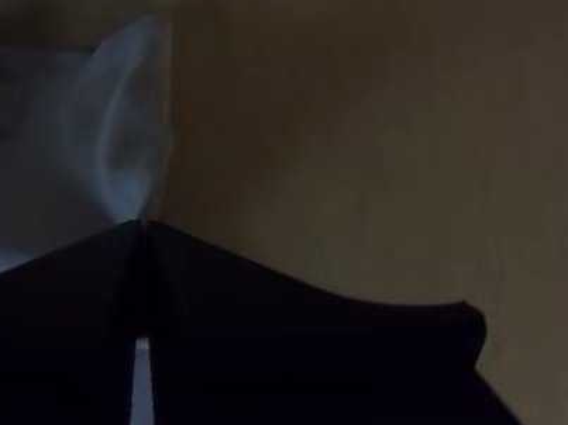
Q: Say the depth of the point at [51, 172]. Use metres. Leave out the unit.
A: 0.152
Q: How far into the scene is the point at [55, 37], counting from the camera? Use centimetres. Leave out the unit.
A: 17.2
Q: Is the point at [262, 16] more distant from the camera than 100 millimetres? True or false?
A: True.
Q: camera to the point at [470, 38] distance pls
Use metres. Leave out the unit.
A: 0.230
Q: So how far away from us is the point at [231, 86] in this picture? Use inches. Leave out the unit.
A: 7.6
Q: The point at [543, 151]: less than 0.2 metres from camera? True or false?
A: False.
